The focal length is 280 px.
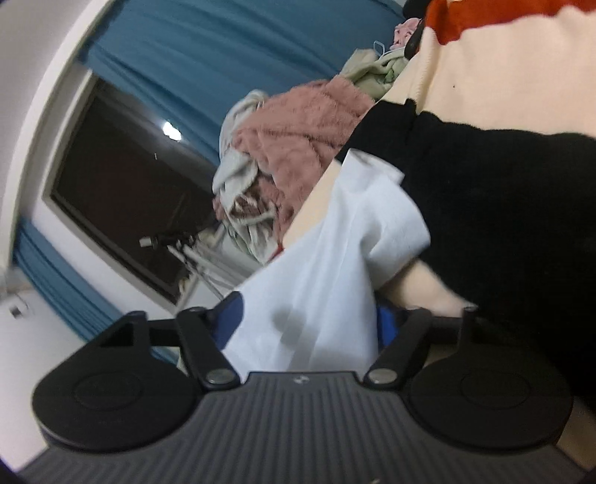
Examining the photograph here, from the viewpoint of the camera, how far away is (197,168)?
5.244 ft

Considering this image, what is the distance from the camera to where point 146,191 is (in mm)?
1604

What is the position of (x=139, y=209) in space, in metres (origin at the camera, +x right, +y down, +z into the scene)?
(-1.094, -0.149, 1.617)

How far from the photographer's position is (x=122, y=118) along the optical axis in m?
1.489

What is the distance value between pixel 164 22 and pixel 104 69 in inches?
19.37

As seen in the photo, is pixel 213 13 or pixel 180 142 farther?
pixel 180 142

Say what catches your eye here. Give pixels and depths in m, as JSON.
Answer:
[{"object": "blue curtains", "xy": [223, 48], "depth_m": 1.264}]

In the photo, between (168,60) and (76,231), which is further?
(76,231)

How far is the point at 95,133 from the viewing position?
148.7 centimetres

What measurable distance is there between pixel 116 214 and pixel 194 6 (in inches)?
58.00

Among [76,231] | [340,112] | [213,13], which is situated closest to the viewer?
[340,112]

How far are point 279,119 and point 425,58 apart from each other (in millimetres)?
696

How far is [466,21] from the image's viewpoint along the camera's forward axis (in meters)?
0.170

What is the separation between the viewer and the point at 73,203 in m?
1.557

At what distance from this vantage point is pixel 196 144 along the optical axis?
1.346 m

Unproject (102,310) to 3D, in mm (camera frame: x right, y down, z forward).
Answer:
(-1434, 570, 1547)

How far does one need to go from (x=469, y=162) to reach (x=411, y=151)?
0.051 m

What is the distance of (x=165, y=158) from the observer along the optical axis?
157.4 cm
